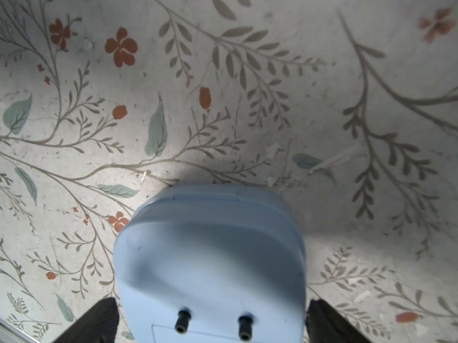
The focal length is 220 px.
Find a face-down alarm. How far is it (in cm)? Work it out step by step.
Location: (212, 258)
Edge pixels: (116, 276), (306, 288)
Size in the image = sqrt((306 - 116)^2 + (288 - 276)^2) = 190 px
Physical size: about 8.7 cm
Depth = focal length * physical size / size in the image = 220 * 8.7 / 190 = 10.1 cm
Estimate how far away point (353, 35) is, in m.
0.089
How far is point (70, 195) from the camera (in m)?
0.151
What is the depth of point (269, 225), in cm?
8.8
